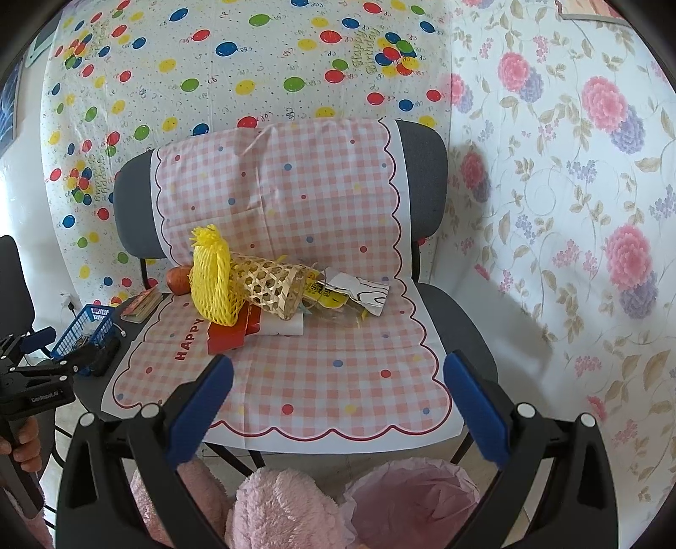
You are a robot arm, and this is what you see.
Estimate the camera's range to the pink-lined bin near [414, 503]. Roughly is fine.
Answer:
That's 41cm.
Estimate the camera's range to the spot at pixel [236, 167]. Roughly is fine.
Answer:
That's 46cm.
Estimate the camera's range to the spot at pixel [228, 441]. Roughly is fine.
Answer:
That's 28cm.
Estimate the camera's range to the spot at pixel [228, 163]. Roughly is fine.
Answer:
That's 45cm.
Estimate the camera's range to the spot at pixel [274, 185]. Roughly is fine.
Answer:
That's 49cm.
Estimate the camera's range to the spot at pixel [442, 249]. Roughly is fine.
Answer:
That's 85cm.
